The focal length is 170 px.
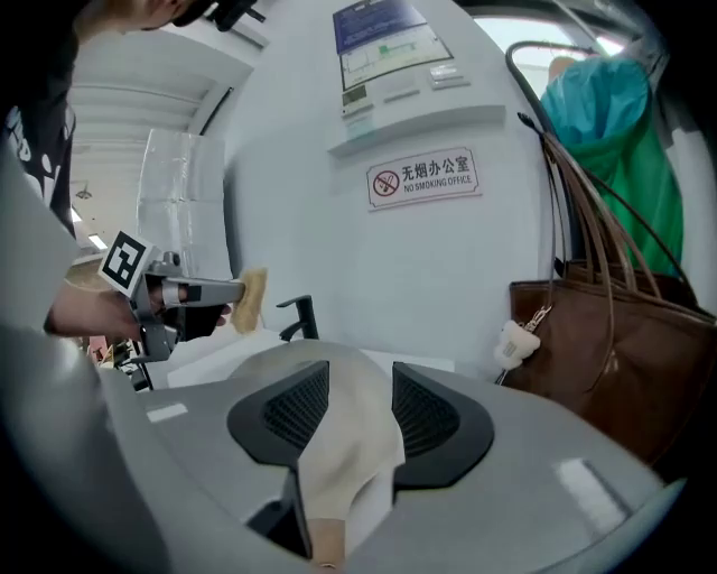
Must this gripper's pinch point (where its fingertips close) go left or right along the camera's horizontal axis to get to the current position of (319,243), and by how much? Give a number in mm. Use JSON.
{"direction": "left", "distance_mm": 108}

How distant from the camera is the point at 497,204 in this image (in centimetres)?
26.2

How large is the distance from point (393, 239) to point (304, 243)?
277 mm

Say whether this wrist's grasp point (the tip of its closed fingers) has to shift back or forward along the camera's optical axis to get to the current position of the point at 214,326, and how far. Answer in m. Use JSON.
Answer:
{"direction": "forward", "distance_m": 0.086}

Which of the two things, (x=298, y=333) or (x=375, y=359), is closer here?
(x=375, y=359)

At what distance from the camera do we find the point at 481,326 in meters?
0.315

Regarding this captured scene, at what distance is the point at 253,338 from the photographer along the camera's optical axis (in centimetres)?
57.0

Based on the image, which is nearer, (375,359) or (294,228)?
(375,359)

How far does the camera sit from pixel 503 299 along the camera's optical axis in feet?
0.936

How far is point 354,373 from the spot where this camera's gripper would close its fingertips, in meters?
0.242

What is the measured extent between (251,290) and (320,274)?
0.313 metres

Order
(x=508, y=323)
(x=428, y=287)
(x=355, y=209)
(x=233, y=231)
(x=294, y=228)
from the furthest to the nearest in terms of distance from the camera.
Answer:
(x=233, y=231), (x=294, y=228), (x=355, y=209), (x=428, y=287), (x=508, y=323)

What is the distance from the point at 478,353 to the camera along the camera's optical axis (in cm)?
32.4

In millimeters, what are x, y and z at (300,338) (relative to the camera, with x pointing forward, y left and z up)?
(553, 205, -192)

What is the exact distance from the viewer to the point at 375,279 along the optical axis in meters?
0.415

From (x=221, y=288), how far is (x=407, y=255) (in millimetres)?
345

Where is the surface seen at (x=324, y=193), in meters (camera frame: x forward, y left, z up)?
(0.437, 0.099, 0.249)

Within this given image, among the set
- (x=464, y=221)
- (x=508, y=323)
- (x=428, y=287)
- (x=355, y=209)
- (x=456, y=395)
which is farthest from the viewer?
(x=355, y=209)

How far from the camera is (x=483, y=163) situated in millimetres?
255

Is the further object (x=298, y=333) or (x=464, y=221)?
(x=298, y=333)

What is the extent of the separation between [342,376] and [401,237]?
0.323m

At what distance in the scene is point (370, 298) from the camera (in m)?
0.430

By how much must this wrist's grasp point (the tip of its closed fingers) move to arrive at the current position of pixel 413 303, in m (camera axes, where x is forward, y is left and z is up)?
(0.274, -0.132, 0.005)

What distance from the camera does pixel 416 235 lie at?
1.158 ft

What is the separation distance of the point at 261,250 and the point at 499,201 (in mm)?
738

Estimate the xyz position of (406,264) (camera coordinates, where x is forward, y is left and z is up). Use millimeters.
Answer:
(374, -104, 42)

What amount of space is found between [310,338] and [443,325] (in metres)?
0.323
